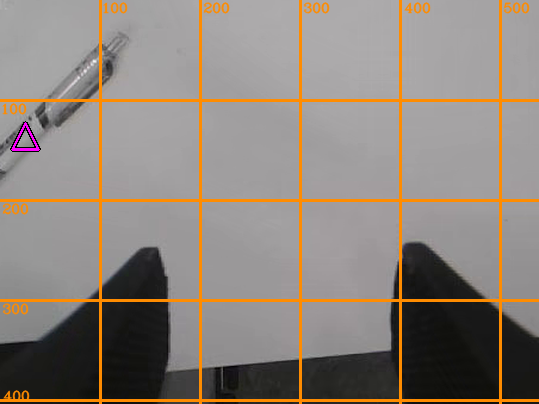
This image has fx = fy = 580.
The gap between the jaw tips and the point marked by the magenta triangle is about 23.2cm.
